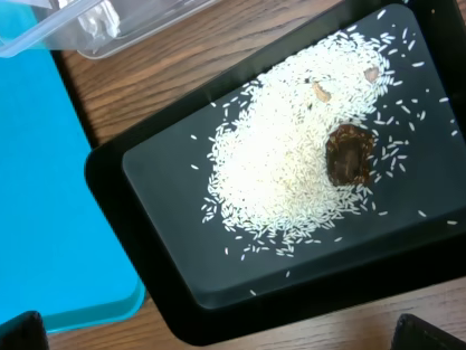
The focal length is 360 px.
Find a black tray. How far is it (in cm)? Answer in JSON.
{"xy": [402, 252], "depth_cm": 27.3}
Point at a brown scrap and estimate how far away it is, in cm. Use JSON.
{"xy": [350, 143], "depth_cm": 24.4}
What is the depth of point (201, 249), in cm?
32.2
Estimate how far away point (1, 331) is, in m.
0.079
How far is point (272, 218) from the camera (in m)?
0.295
